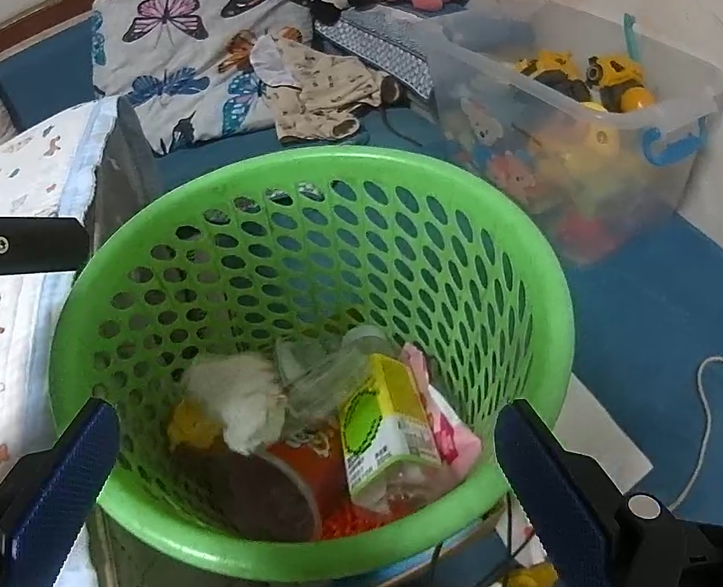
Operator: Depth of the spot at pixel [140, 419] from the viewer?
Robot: 26.4 centimetres
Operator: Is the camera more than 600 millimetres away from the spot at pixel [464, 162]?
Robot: Yes
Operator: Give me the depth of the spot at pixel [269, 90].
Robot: 100.1 centimetres
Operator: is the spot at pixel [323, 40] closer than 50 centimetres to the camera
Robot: No
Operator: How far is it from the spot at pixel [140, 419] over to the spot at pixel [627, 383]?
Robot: 49.7 centimetres
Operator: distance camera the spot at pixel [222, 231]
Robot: 33.0 centimetres
